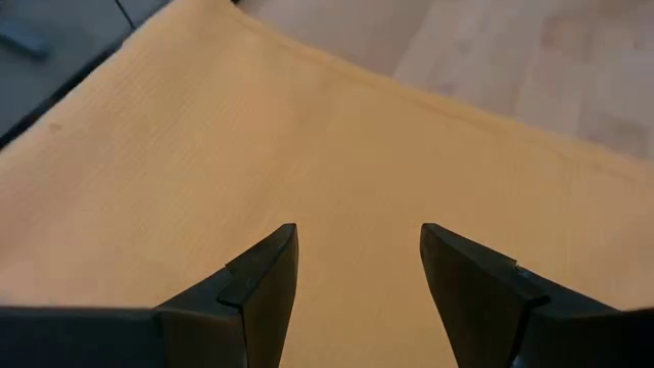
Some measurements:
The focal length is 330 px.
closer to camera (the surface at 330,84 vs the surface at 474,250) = surface at 474,250
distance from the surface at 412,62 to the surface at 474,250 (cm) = 21
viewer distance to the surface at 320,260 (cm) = 19
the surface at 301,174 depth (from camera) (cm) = 21
